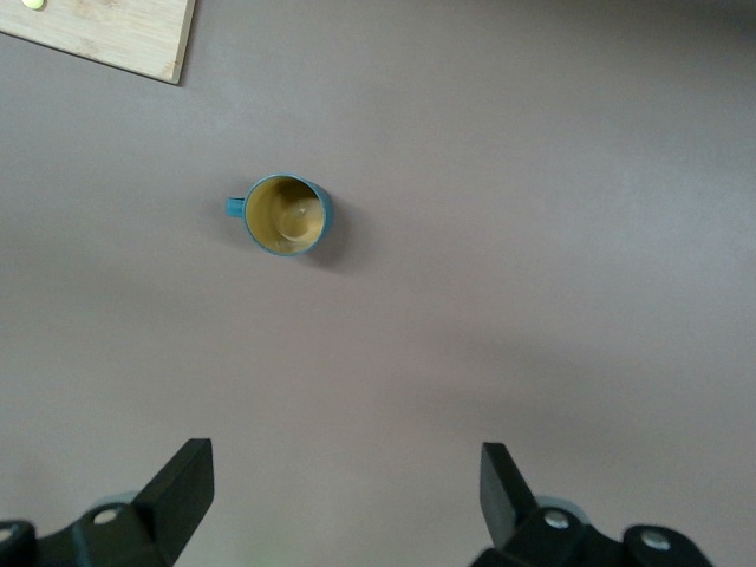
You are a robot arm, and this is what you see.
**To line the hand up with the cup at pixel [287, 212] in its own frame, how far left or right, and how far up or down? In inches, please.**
3.8 inches left and 4.0 inches up

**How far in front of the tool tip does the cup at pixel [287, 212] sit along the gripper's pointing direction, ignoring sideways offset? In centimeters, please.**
39.3 centimeters

